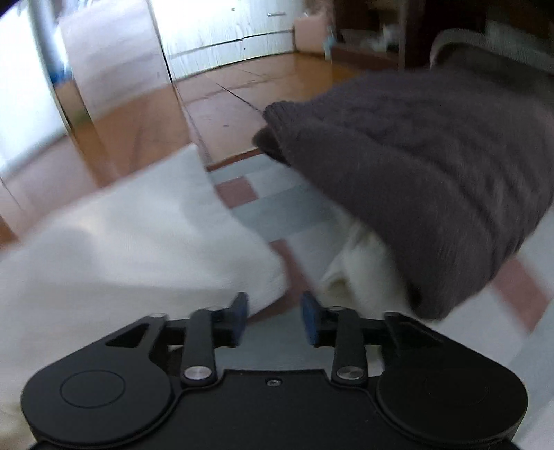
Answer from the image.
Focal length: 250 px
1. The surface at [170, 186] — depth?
Looks like 12 inches.
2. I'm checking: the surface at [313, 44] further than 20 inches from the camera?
yes
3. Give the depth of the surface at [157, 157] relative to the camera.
It's roughly 15 inches from the lens.
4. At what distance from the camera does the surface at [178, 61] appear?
Close to 37 inches.
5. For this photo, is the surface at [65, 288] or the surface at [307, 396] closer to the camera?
The surface at [307, 396] is the nearer one.
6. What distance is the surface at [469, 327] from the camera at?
It's roughly 5 inches from the lens.
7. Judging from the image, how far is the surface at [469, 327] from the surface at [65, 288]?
I get 14 inches.
